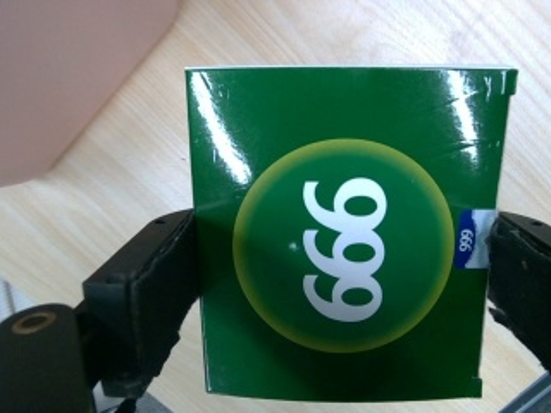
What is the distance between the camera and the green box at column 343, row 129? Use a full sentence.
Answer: Measured from the camera, the green box at column 343, row 129 is 8.3 centimeters away.
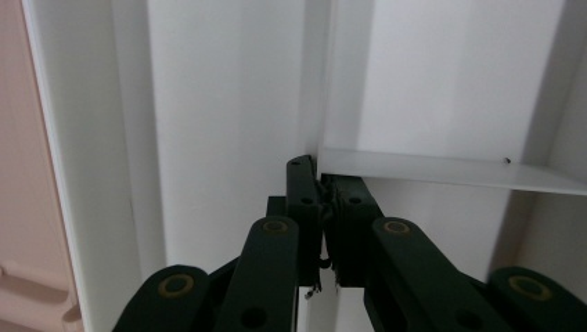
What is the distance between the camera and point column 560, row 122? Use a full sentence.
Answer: Measured from the camera, point column 560, row 122 is 14.5 centimeters away.
